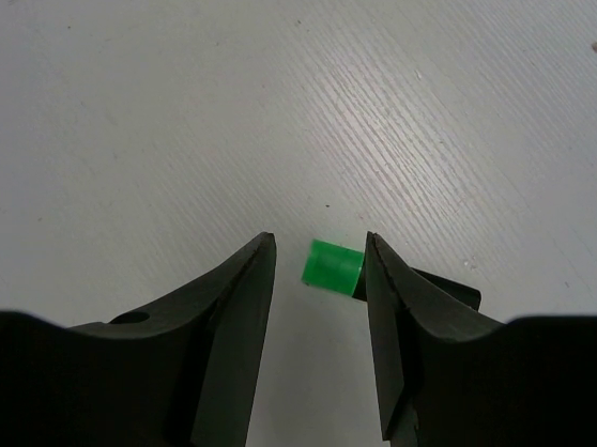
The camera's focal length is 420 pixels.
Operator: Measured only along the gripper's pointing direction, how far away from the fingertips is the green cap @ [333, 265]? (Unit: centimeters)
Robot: approx. 4.1 centimeters
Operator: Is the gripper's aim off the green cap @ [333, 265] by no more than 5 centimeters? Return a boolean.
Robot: false
